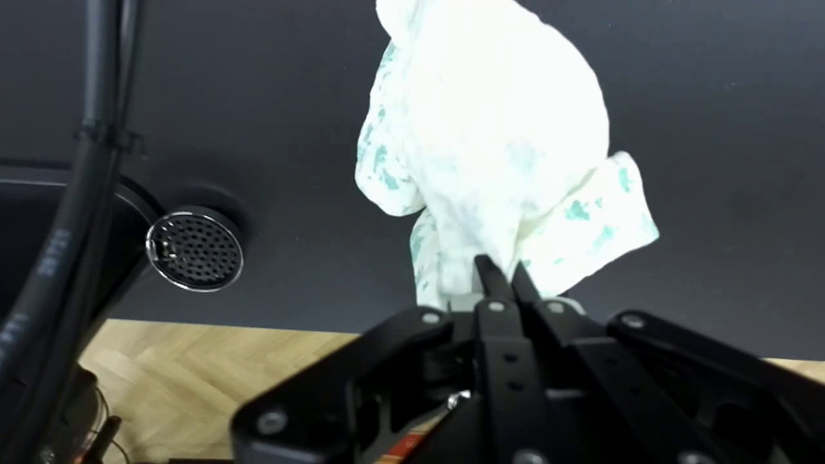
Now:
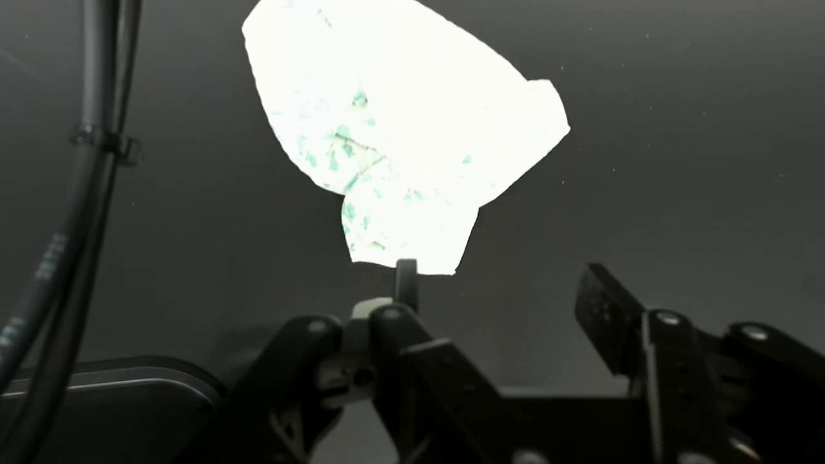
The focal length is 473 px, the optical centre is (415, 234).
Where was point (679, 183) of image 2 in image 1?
[633, 74]
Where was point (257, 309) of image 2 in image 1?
[199, 133]
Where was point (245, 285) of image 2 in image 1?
[188, 105]
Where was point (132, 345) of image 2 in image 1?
[70, 150]
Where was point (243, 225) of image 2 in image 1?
[191, 38]
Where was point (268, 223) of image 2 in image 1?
[216, 40]
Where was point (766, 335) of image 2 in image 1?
on the gripper
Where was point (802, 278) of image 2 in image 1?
[731, 197]
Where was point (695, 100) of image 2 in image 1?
out of view
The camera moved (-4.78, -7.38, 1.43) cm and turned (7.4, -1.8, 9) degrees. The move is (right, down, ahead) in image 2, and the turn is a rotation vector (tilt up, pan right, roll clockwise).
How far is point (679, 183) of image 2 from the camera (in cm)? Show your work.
Match in image 1: (633, 74)
Lens distortion: small
With the camera's turn undone = (633, 74) rotated by (-7.4, 1.8, -9) degrees = (620, 106)
Disparity in y = 106 - 183 = -77 px
Pixels from centre = 106 - 234 = -128 px
Depth = (focal length × move down - pixels from centre × move ahead) / disparity = (473 × (-7.38) - (-128) × 1.43) / (-77) = (-3490.74 - (-183.04)) / (-77) = -3307.7 / (-77) = 43.0 cm
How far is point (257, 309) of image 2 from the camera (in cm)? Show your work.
Match in image 1: (199, 133)
Lens distortion: small
With the camera's turn undone = (199, 133) rotated by (-7.4, 1.8, -9) degrees = (212, 229)
Disparity in y = 229 - 309 = -80 px
Pixels from centre = 229 - 234 = -5 px
Depth = (focal length × move down - pixels from centre × move ahead) / disparity = (473 × (-7.38) - (-5) × 1.43) / (-80) = (-3490.74 - (-7.15)) / (-80) = -3483.59 / (-80) = 43.5 cm
